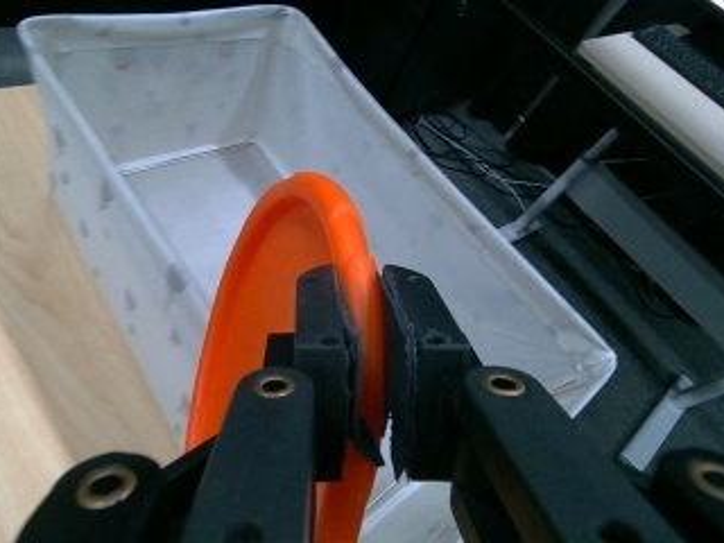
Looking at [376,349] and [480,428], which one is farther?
[376,349]

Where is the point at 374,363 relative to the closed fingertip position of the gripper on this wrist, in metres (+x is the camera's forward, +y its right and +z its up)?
(-0.018, 0.003, -0.011)

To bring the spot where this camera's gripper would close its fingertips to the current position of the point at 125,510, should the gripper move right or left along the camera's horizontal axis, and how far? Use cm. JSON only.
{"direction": "left", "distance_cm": 2.5}

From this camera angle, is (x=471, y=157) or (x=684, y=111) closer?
(x=684, y=111)

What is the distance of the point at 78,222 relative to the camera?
42.7cm

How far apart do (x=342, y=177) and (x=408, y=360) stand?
0.501 meters

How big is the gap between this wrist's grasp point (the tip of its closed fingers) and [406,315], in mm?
25

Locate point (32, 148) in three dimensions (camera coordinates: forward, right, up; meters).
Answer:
(0.513, -0.365, 0.137)

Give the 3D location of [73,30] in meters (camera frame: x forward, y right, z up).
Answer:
(0.386, -0.239, 0.200)

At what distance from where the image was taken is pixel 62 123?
348 millimetres

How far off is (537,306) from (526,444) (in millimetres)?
404

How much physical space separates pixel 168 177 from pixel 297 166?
15.8 centimetres

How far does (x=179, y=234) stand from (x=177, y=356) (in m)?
0.239

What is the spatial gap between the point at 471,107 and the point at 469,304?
1934mm

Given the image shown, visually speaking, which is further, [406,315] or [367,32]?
[367,32]

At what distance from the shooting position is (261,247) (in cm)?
21.0

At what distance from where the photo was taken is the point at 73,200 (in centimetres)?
40.7

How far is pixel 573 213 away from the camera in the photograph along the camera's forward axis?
2.120m

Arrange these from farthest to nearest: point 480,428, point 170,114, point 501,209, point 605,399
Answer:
1. point 501,209
2. point 605,399
3. point 170,114
4. point 480,428

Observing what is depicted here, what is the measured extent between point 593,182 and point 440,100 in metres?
0.713

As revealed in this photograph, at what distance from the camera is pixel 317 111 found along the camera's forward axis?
0.554m

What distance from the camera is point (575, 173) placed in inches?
66.20

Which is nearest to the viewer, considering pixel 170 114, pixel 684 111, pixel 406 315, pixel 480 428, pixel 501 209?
pixel 480 428

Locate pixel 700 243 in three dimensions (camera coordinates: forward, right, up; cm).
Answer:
(155.6, 101.0, 8.5)

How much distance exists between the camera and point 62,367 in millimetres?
409

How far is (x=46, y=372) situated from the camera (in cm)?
40.1

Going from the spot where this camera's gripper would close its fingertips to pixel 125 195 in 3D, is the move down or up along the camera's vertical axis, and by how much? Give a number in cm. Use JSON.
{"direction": "up", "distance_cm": 5.5}
